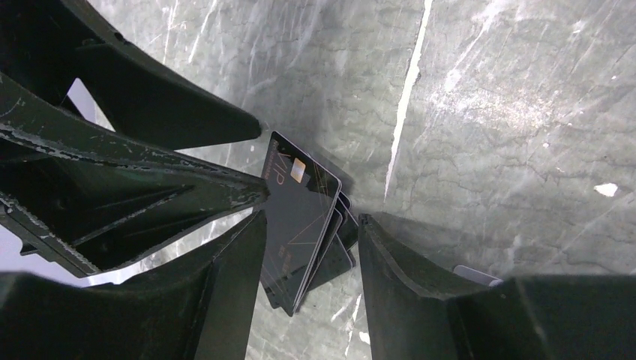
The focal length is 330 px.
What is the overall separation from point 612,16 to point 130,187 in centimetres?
16.9

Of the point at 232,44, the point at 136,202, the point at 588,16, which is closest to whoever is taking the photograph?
the point at 588,16

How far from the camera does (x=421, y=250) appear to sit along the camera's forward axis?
0.135 metres

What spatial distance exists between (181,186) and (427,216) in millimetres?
104

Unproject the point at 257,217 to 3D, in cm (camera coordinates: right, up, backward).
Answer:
(-2.7, -1.6, -13.3)

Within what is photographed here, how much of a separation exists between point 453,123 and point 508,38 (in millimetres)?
31

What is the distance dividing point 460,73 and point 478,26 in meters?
0.015

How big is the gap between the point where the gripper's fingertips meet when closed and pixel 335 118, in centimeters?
4.9

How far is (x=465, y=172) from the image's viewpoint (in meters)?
0.118

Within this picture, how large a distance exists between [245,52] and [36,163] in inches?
4.90

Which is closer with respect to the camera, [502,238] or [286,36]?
[502,238]

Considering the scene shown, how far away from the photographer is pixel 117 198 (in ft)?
0.442

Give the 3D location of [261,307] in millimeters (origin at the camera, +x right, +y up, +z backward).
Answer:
(-44, -91, -229)

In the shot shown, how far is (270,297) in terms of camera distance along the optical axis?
0.210m

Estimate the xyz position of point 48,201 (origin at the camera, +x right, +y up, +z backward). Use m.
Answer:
(-0.101, -0.008, -0.119)

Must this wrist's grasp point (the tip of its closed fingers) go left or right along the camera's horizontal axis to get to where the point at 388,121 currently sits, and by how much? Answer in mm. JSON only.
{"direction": "right", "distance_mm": 33}

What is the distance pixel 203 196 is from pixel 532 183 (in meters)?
0.128

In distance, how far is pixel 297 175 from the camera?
0.570ft

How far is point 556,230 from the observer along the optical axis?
0.101m

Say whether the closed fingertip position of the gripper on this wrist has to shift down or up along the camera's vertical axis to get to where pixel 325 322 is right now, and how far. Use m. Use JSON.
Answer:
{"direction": "down", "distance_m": 0.063}

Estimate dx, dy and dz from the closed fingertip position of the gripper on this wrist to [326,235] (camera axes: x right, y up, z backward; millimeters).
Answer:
(7, -11, -18)

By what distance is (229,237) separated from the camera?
0.109 m

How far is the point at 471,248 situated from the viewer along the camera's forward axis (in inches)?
4.74

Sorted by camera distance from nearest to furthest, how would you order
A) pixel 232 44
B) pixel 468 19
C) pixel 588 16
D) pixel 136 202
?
pixel 588 16 < pixel 468 19 < pixel 136 202 < pixel 232 44

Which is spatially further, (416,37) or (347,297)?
(347,297)

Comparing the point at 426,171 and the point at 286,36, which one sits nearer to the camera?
the point at 426,171

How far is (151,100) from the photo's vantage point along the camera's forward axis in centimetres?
16.7
